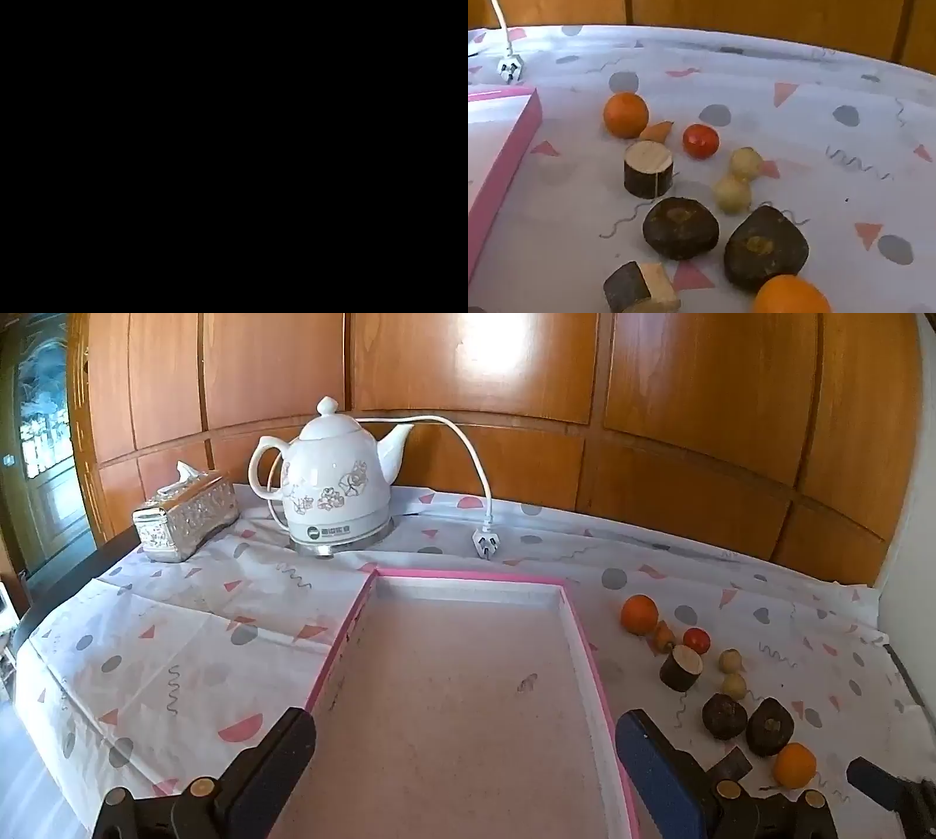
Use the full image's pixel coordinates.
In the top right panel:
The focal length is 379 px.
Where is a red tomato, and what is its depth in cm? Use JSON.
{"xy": [700, 141], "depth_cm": 29.4}
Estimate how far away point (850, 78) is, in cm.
41.8
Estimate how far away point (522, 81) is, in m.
0.42
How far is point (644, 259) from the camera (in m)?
0.22
